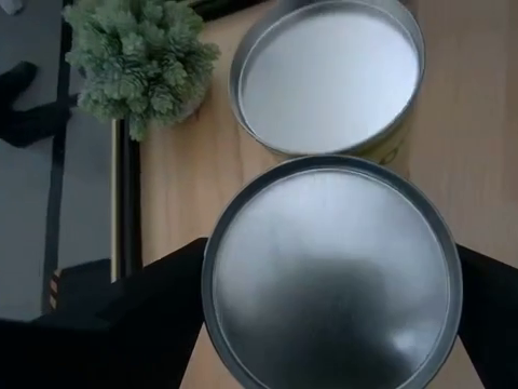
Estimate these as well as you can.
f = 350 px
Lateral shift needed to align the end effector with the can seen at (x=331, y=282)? 3 mm left
